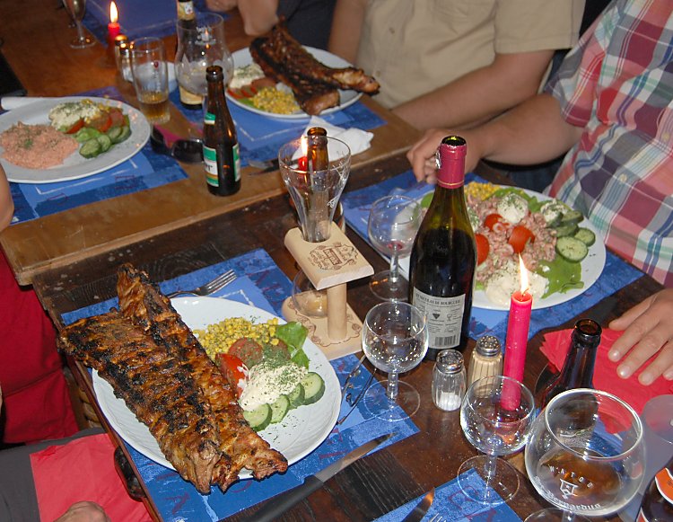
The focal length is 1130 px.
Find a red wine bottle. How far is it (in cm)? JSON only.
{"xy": [445, 256], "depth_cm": 136.9}
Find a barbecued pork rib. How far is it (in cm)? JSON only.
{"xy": [205, 374], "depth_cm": 129.1}
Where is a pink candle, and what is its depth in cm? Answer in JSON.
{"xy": [517, 337], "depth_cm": 121.7}
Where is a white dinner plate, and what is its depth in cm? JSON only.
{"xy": [278, 436], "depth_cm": 127.3}
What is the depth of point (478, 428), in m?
1.204
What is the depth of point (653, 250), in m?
1.641
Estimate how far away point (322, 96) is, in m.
1.870
